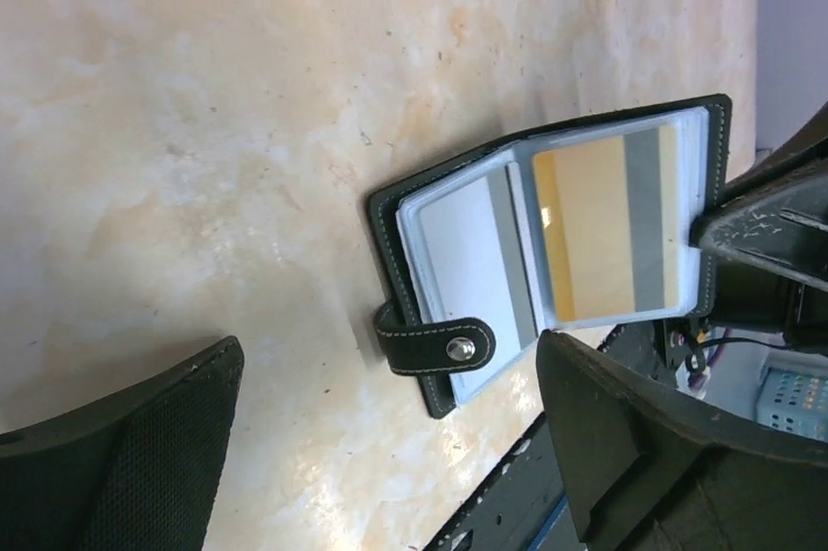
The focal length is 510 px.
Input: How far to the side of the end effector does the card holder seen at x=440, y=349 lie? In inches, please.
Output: Approximately 0.6 in to the right.
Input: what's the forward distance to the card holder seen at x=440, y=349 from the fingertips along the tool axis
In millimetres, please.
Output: 14 mm from the fingertips.
